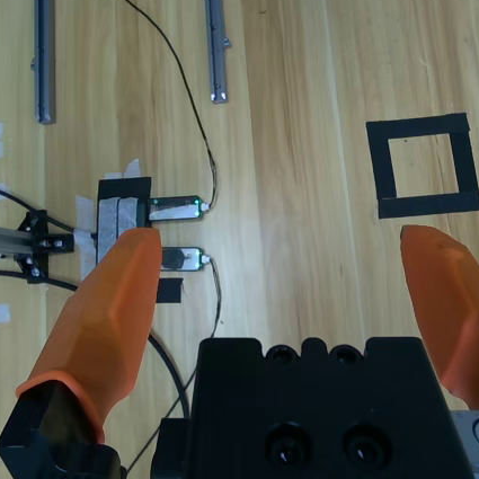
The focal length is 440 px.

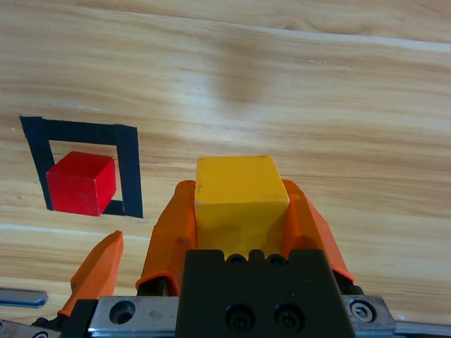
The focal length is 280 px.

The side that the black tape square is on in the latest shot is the left.
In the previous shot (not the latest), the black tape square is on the right.
